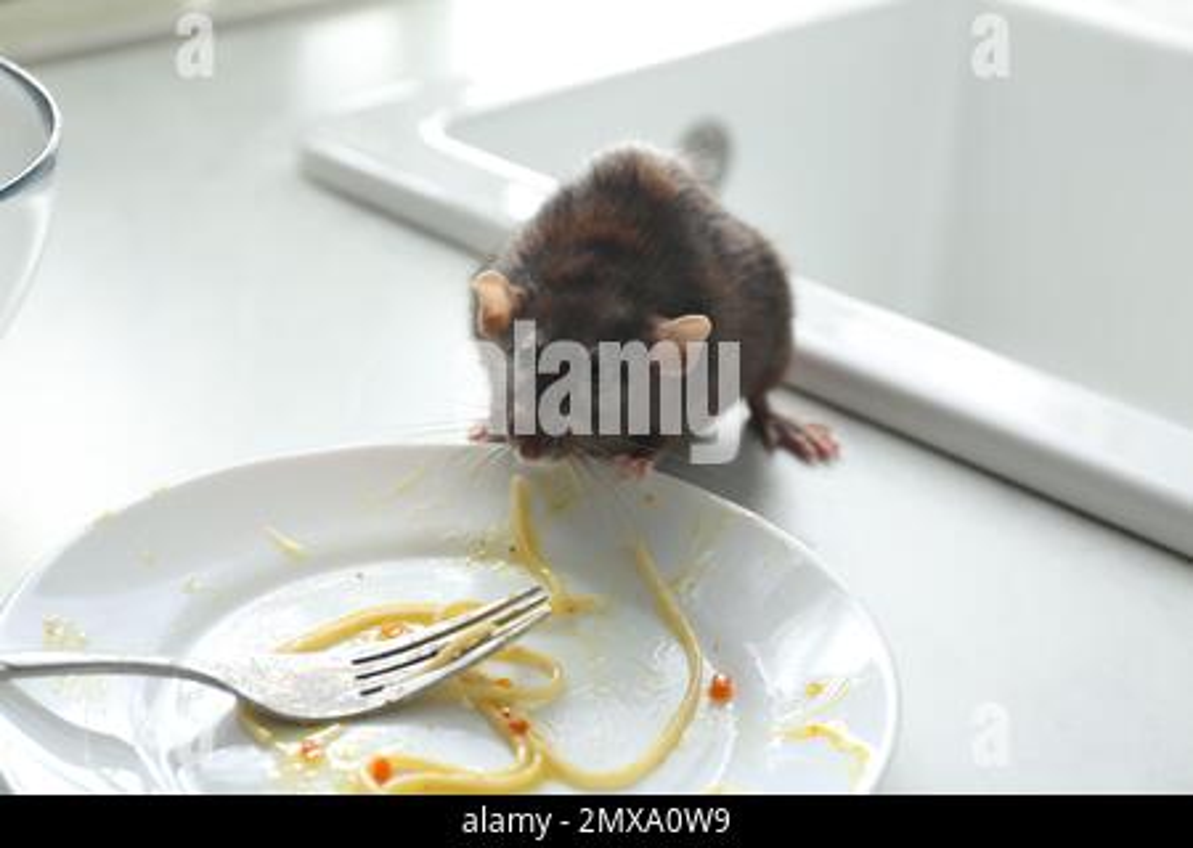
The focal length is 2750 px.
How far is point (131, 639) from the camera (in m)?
0.64
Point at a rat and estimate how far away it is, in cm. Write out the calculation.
Location: (642, 295)
Edge pixels: (510, 239), (839, 449)
Size in the image = √((839 − 510)² + (449 − 239)²) = 390 px
True size ≈ 10.5 cm
Distance = focal length × true size ÷ size in the image = 2750 × 10.5 ÷ 390 = 74.0 cm
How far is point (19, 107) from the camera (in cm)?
72.1
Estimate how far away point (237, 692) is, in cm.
61.4
